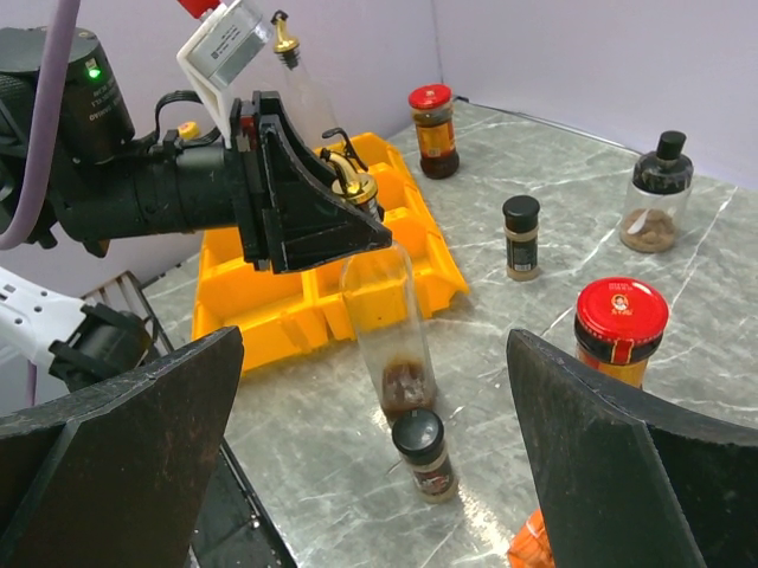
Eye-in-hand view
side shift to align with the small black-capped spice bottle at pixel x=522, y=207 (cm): 15 right
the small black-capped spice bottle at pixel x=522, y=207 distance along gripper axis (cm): 31
